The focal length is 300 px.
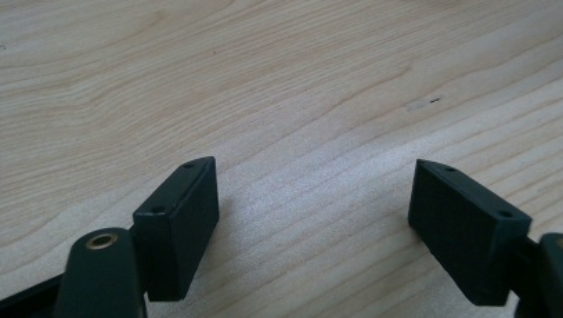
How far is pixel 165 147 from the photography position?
121 millimetres

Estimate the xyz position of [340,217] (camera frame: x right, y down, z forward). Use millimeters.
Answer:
(21, 21, 107)

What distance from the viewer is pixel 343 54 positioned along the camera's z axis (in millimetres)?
147

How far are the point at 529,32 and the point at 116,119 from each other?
0.679 ft

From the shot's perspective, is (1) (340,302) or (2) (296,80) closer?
(1) (340,302)

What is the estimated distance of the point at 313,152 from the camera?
120 mm

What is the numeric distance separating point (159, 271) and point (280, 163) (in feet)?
0.20

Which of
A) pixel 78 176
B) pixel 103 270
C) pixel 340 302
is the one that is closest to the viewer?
pixel 103 270

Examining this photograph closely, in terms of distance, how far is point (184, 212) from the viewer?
0.230ft

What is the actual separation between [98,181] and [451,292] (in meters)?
0.13

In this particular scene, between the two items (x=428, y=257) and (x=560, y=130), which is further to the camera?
(x=560, y=130)

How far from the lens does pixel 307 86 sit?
13.7cm

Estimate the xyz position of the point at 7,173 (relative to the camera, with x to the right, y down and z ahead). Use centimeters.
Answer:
(-10.5, 0.6, 11.6)

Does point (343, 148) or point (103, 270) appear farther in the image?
point (343, 148)

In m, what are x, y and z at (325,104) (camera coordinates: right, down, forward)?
(0.019, -0.024, 0.132)

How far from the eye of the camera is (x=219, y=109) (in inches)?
5.13

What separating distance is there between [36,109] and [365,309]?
0.15 m

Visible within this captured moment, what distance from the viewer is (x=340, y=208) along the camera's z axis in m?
0.11

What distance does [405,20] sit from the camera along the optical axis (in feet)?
0.52

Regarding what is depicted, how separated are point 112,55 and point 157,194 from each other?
108mm

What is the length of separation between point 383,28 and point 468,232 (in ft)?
0.41

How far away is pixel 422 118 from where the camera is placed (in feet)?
0.42

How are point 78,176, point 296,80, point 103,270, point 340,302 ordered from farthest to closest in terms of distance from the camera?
point 296,80
point 78,176
point 340,302
point 103,270
